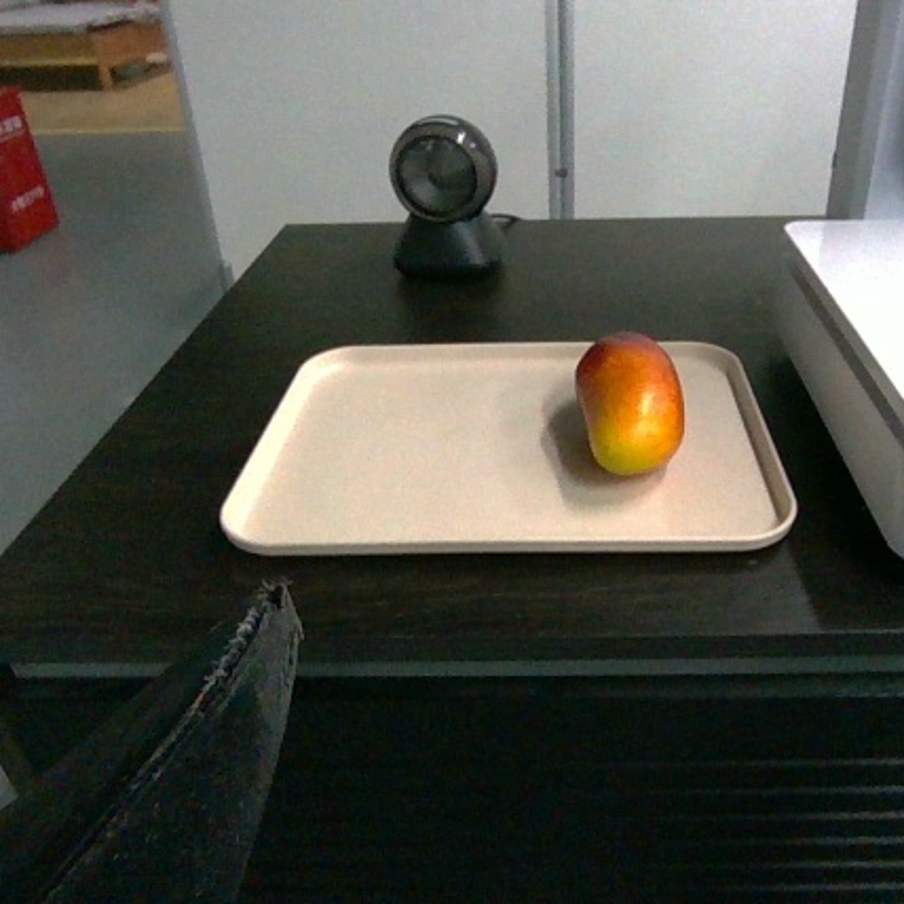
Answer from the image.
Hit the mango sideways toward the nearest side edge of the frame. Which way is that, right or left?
right
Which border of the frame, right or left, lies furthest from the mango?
left
